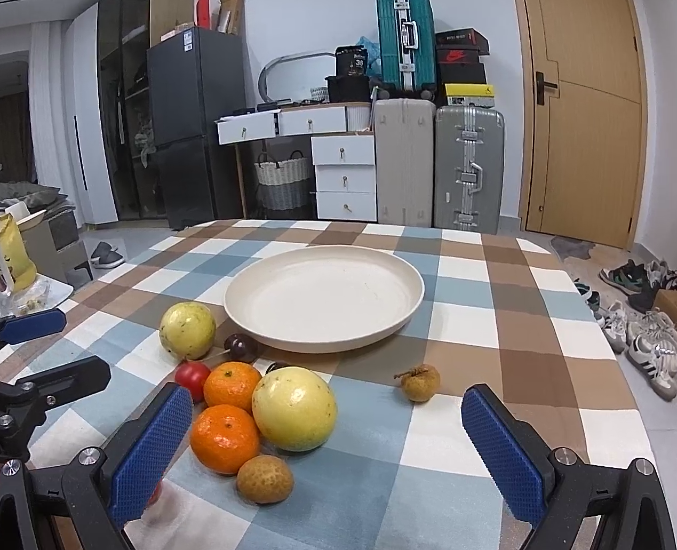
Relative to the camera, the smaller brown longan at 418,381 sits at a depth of 20 centimetres.
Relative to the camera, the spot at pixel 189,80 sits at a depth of 167 centimetres.
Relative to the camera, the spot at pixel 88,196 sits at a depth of 255 centimetres.
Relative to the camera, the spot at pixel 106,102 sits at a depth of 201 centimetres.
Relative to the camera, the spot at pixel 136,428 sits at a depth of 7 centimetres.
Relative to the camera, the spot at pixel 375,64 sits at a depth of 153 centimetres.
